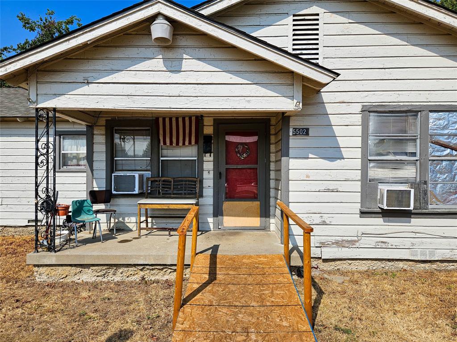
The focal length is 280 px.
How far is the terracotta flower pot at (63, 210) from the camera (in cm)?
587.9
